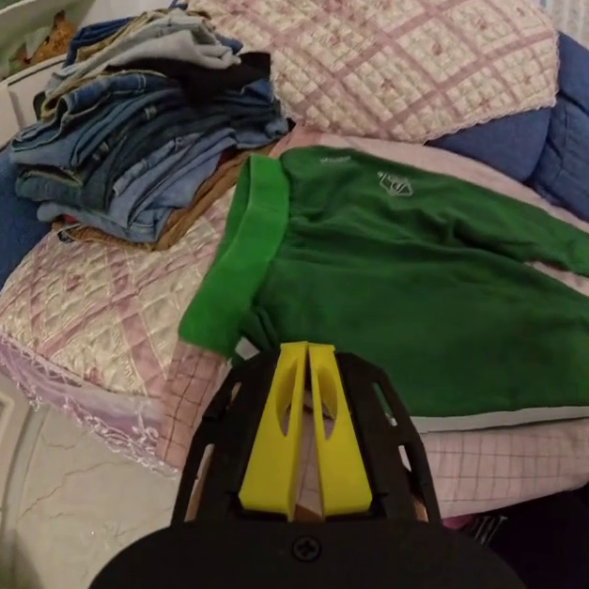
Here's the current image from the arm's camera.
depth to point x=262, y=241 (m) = 0.34
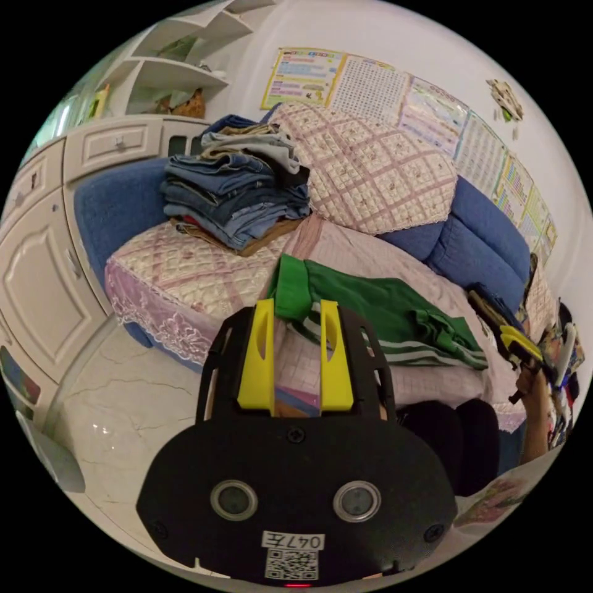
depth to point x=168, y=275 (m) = 0.39
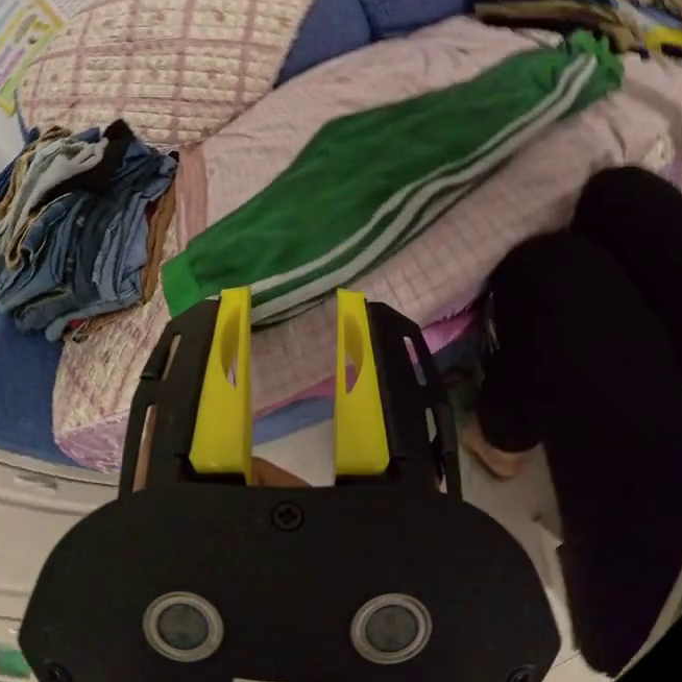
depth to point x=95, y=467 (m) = 0.61
